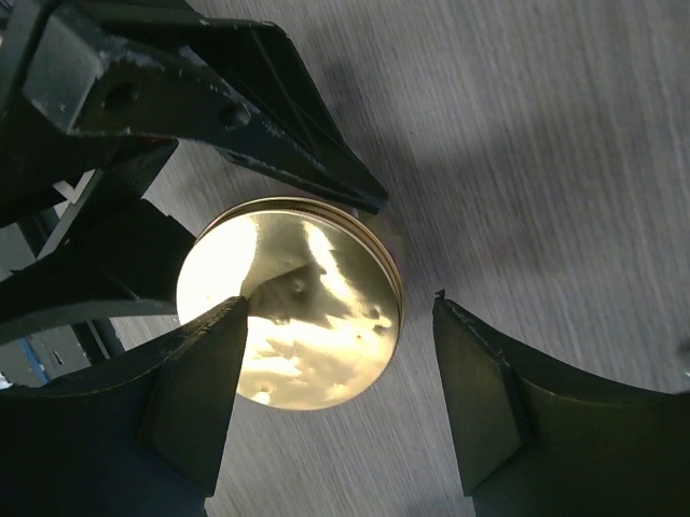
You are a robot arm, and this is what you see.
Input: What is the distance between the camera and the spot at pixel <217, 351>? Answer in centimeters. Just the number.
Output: 11.3
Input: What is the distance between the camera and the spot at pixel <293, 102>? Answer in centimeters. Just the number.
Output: 14.8
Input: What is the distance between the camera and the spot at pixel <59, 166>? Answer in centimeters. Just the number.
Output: 11.6
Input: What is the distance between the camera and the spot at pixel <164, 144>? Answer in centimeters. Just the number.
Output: 17.4
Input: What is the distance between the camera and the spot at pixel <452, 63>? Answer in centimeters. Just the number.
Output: 17.2
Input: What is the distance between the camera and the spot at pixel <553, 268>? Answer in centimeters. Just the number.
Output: 18.4
